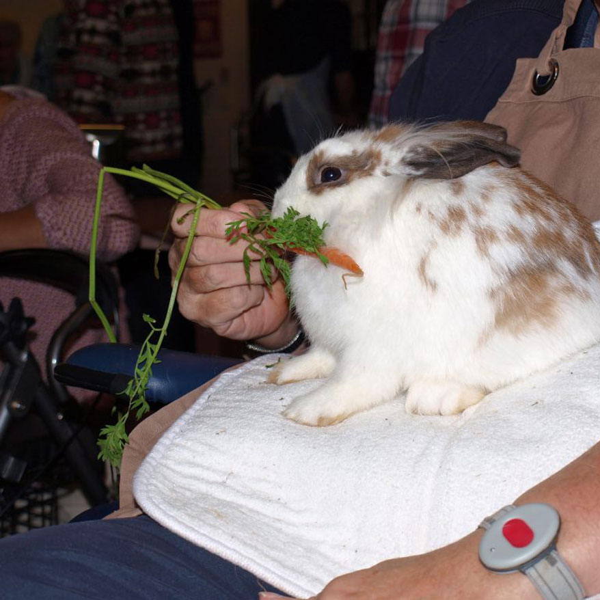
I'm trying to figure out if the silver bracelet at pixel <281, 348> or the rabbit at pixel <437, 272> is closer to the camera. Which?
the rabbit
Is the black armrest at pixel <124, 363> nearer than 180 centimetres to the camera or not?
yes
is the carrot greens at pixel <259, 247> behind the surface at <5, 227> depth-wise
no
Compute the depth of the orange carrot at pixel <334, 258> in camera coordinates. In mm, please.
~952 millimetres
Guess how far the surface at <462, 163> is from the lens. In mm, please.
~941 millimetres
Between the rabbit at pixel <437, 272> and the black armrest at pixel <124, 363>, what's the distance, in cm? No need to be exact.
~29 centimetres
